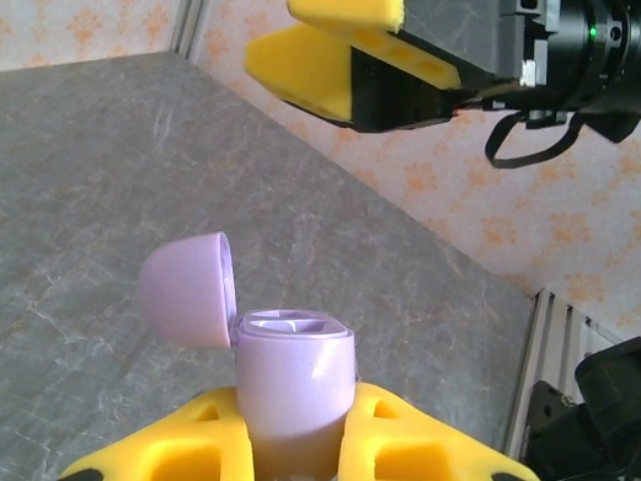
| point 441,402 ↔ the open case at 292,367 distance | 44.9 cm. |
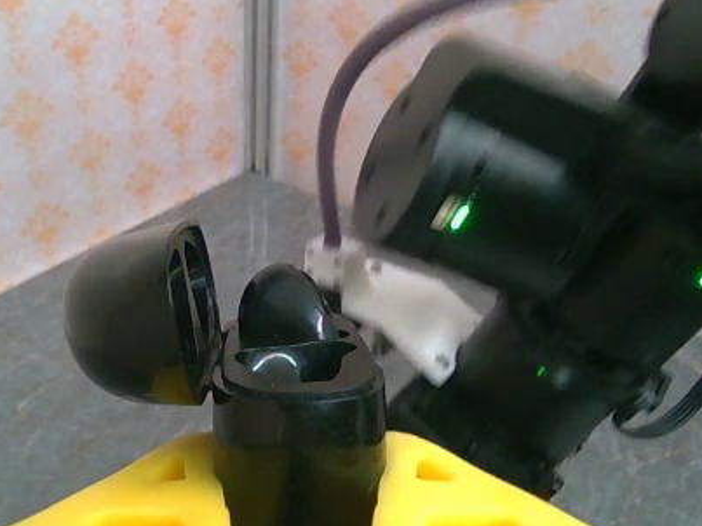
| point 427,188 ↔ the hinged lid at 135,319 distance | 13.1 cm. |
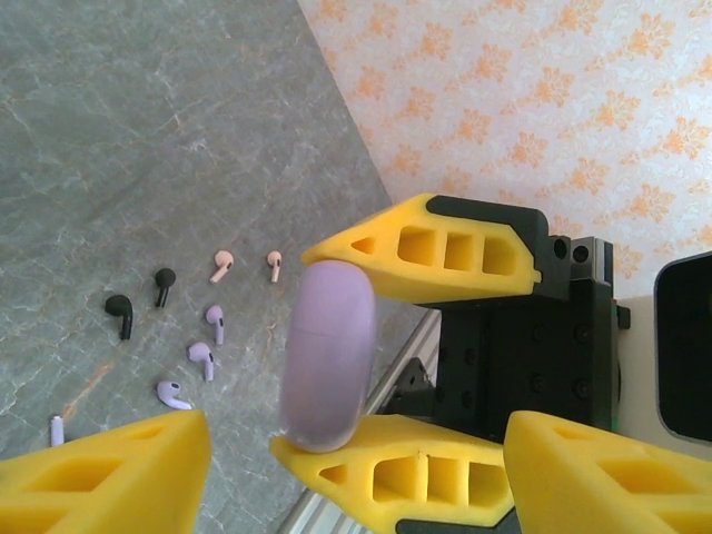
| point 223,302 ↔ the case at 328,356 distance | 31.8 cm. |
